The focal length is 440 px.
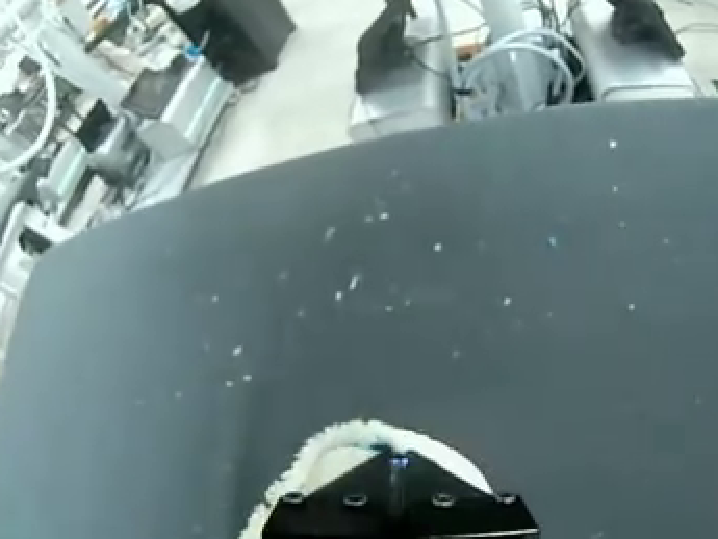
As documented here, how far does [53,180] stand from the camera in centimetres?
243.9

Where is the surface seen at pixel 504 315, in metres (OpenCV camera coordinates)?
(0.060, 0.019, 0.176)

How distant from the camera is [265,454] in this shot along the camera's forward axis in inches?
7.76

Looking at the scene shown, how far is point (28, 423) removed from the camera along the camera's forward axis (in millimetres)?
339

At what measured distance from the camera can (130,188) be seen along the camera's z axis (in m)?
1.953

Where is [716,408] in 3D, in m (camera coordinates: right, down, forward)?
(0.132, 0.050, 0.117)

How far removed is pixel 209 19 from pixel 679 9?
197.6 cm

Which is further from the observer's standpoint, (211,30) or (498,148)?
(211,30)

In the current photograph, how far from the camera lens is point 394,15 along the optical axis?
89.1cm

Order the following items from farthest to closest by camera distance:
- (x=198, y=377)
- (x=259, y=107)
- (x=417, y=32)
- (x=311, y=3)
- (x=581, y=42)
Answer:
(x=311, y=3), (x=259, y=107), (x=417, y=32), (x=581, y=42), (x=198, y=377)

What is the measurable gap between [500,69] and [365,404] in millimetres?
932

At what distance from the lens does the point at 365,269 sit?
22.0 cm

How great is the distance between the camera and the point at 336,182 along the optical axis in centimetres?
26.0

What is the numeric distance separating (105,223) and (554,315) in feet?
1.425

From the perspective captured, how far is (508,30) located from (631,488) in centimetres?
95.8

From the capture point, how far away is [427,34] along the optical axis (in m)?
1.032

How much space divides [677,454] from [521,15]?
0.961 metres

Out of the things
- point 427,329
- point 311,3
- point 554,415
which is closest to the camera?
point 554,415

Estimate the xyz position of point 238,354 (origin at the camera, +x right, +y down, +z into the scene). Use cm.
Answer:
(-6.7, 4.6, 23.4)

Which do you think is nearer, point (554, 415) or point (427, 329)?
point (554, 415)

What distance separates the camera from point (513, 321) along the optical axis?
0.172 metres

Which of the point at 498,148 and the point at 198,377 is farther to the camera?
the point at 198,377

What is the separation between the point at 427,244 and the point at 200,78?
1.973 metres
